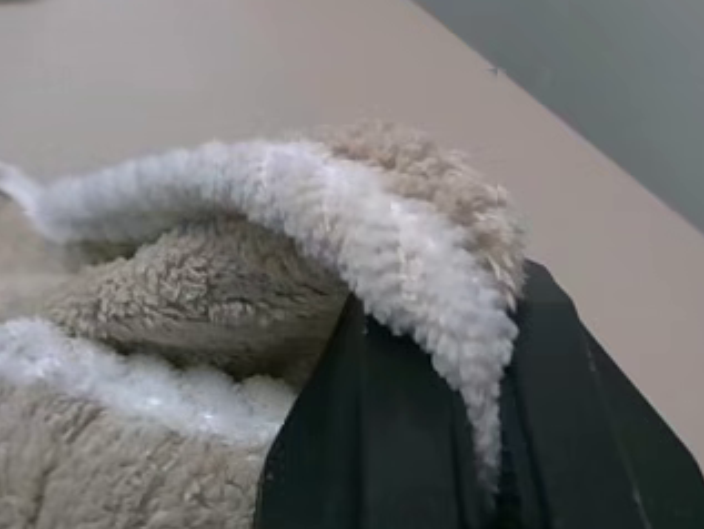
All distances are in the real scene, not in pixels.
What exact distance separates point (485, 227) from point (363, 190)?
0.036 ft

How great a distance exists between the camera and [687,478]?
6.7 centimetres

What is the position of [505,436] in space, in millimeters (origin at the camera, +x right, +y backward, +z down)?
(12, -69, 13)

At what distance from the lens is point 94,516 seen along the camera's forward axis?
0.277 feet

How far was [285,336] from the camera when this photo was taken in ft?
0.295

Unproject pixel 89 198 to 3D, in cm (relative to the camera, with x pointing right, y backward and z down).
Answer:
(-3.3, -11.0, -0.8)

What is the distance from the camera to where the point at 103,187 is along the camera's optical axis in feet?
0.352

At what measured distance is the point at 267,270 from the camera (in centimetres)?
8.7

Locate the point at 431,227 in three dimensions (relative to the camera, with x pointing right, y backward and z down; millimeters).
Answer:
(7, -75, -3)

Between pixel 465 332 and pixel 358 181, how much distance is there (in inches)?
0.67

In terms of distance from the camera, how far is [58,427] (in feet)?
0.290

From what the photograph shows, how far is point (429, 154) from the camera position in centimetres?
8.4

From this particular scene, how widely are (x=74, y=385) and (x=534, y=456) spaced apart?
0.159 feet

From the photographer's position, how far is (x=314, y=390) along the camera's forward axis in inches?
2.75

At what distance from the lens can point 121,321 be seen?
0.097m

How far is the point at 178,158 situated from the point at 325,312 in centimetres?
2.5

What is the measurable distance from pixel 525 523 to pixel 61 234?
0.247 feet
